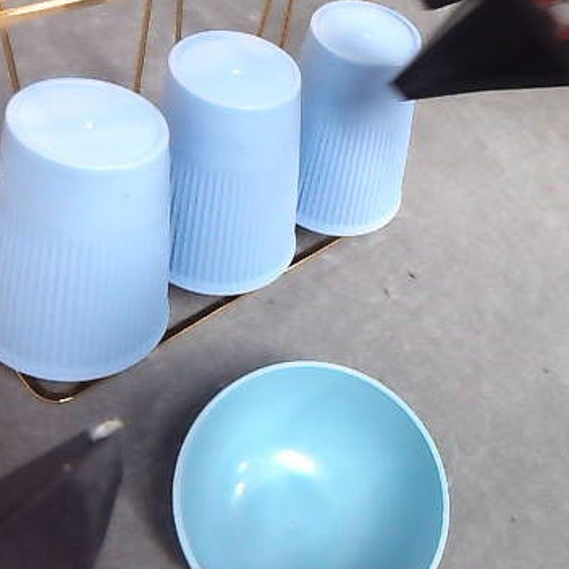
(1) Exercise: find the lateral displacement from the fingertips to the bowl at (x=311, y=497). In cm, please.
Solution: left: 4.0
